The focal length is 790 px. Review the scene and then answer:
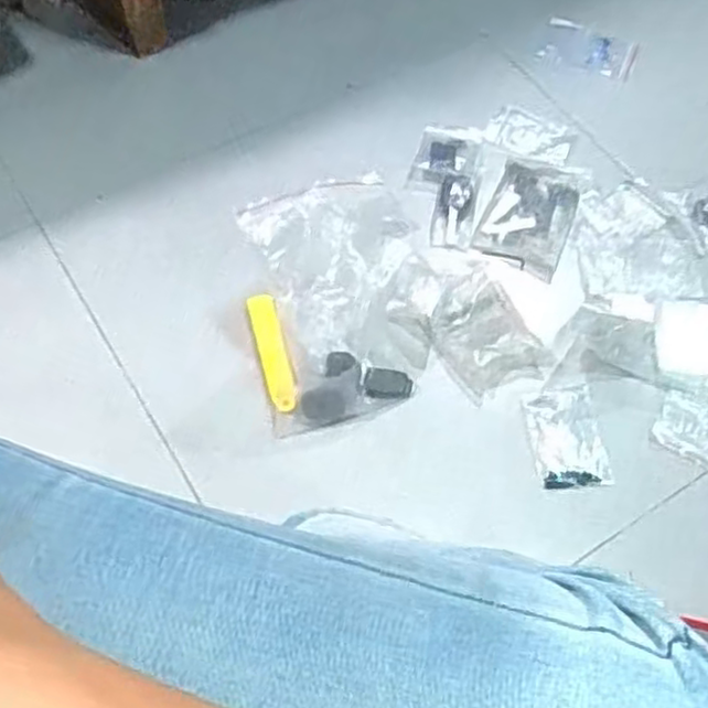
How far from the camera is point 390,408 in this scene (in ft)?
2.450

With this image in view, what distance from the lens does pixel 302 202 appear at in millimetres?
658

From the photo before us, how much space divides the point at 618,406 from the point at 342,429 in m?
0.262

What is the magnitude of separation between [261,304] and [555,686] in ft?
1.891

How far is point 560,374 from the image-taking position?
75.6 centimetres

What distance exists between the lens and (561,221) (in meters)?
0.842

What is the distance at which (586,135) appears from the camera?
0.916 metres

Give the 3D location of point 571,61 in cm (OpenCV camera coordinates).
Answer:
(27.0, -36.2, 99.1)

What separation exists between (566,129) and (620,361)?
31.9 centimetres

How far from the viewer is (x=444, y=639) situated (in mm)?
245

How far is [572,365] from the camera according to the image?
75.4cm

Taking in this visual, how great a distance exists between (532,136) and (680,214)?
0.644ft

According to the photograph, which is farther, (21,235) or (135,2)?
(135,2)

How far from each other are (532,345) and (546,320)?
40 millimetres

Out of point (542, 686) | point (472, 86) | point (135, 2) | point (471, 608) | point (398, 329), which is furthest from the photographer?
point (472, 86)

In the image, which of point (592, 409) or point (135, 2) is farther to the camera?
point (135, 2)

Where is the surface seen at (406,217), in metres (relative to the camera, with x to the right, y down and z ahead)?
(0.056, -0.143, 0.844)

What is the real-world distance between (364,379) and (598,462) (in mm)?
227

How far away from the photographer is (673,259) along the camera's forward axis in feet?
2.692

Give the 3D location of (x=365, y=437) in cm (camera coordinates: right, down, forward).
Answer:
(1.1, 7.7, 73.3)

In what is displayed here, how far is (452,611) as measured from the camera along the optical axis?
25.3cm

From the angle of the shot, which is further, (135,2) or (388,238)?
(135,2)

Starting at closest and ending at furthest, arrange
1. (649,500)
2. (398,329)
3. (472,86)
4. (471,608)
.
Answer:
(471,608), (649,500), (398,329), (472,86)
